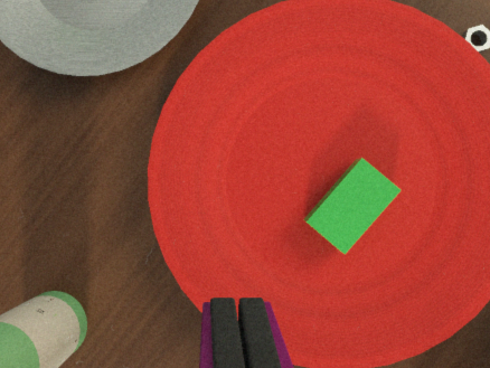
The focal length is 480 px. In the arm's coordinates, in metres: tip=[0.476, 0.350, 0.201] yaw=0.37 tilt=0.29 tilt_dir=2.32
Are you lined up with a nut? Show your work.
Nut: at (482, 35)
Spot straight below the gripper: (245, 243)
Error right in the picture ≈ 0.158 m
Error up in the picture ≈ 0.139 m
Picture right, in the arm's axes = (cos(yaw), sin(yaw)) = (cos(0.37), sin(0.37)) = (0.932, 0.362)
Picture up, in the arm's axes = (-sin(yaw), cos(yaw)) = (-0.362, 0.932)
Move = error right × picture right + error up × picture up = 0.158 × (0.932, 0.362) + 0.139 × (-0.362, 0.932) = (0.097, 0.187) m
Goal = tip + move = (0.476, 0.350) + (0.097, 0.187) = (0.573, 0.537) m
Length of the move = √(0.097² + 0.187²) = 0.211 m
Lined up (within 0.02 m)? 0.211 ≥ 0.02, so no
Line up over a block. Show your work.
Block: at (351, 205)
Spot straight below the gripper: (245, 243)
Error right in the picture ≈ 0.068 m
Error up in the picture ≈ 0.027 m
Picture right, in the arm's axes = (cos(yaw), sin(yaw)) = (cos(0.37), sin(0.37)) = (0.932, 0.362)
Picture up, in the arm's axes = (-sin(yaw), cos(yaw)) = (-0.362, 0.932)
Move = error right × picture right + error up × picture up = 0.068 × (0.932, 0.362) + 0.027 × (-0.362, 0.932) = (0.054, 0.050) m
Goal = tip + move = (0.476, 0.350) + (0.054, 0.050) = (0.530, 0.400) m
Length of the move = √(0.054² + 0.050²) = 0.074 m
Lined up before moving (within 0.02 m)? 0.074 ≥ 0.02, so no
